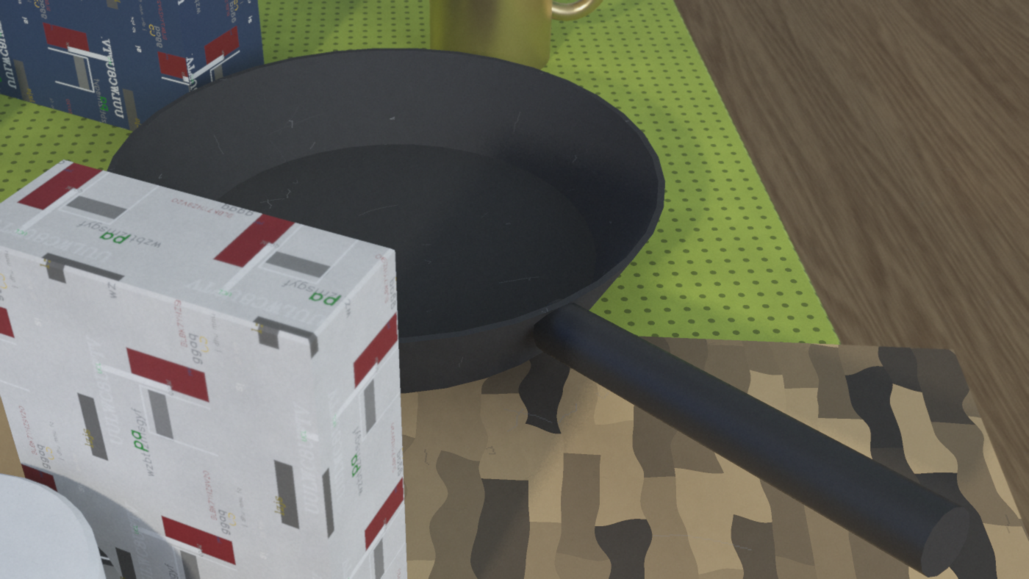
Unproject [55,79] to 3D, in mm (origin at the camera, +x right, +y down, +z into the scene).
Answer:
(-241, -110, 643)

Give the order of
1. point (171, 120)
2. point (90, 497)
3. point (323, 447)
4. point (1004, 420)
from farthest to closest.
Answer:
point (1004, 420)
point (171, 120)
point (90, 497)
point (323, 447)

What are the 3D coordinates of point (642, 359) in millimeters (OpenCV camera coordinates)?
(44, 24, 418)

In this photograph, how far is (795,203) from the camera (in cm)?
189.7

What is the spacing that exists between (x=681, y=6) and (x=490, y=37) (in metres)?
1.892

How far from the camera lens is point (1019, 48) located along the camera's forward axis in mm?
2374

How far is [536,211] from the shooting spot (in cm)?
58.0

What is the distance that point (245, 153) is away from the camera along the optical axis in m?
0.597

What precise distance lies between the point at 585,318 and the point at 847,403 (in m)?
0.117

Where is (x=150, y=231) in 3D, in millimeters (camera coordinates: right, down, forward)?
(-81, -13, 273)

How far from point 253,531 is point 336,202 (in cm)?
31.2

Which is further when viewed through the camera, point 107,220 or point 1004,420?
point 1004,420

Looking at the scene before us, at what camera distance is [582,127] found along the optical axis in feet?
1.937

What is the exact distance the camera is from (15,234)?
0.888ft

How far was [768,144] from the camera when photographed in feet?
6.704

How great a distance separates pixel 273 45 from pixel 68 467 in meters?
0.464

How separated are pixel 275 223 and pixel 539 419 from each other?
214 millimetres

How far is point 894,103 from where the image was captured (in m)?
2.172

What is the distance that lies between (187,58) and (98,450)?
34.3cm

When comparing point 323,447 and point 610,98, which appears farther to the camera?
point 610,98

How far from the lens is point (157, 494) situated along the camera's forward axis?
0.295 metres

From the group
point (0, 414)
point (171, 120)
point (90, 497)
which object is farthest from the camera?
point (171, 120)
